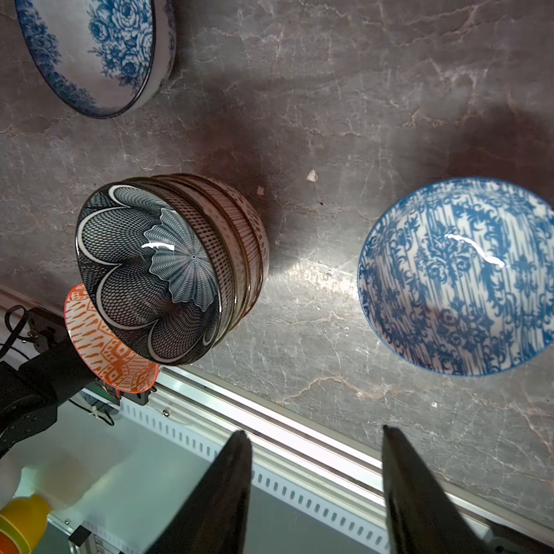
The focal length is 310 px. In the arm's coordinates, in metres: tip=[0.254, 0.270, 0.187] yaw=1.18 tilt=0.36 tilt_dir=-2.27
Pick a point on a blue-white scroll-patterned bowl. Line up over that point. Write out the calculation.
Blue-white scroll-patterned bowl: at (470, 268)
Where the gripper would land: (381, 279)
Gap right in the picture ~ 0.057 m
Gap up in the picture ~ 0.006 m
Picture right, in the arm's axes = (cos(yaw), sin(yaw)) = (cos(1.18), sin(1.18)) = (0.381, 0.925)
Picture up, in the arm's axes = (-sin(yaw), cos(yaw)) = (-0.925, 0.381)
Move = gap right * picture right + gap up * picture up = 0.057 * (0.381, 0.925) + 0.006 * (-0.925, 0.381) = (0.016, 0.055) m
Target = tip + move = (0.254, 0.270) + (0.016, 0.055) = (0.270, 0.325) m
Distance to move = sqrt(0.016**2 + 0.055**2) = 0.057 m
Already lined up (within 0.02 m)? 0.057 >= 0.02, so no
